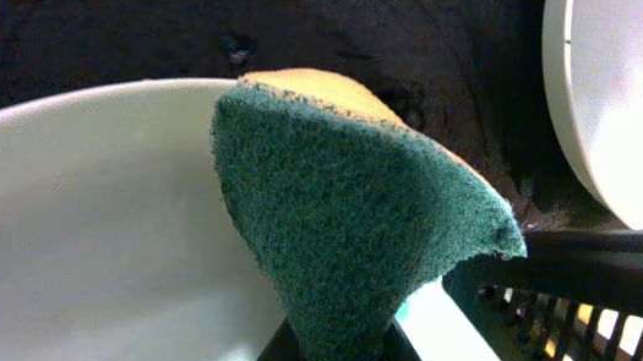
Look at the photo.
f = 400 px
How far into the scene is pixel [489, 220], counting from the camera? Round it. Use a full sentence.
The camera is separated from pixel [489, 220] by 3 inches.
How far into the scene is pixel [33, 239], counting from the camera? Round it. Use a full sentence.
The camera is separated from pixel [33, 239] by 3 inches.
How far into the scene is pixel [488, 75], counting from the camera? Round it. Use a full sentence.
The camera is separated from pixel [488, 75] by 5 inches.
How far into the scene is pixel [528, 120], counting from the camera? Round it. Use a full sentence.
The camera is separated from pixel [528, 120] by 6 inches.
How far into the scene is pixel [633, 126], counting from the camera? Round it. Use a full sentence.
The camera is separated from pixel [633, 126] by 6 inches.
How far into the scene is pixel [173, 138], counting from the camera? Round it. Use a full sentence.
The camera is separated from pixel [173, 138] by 4 inches.
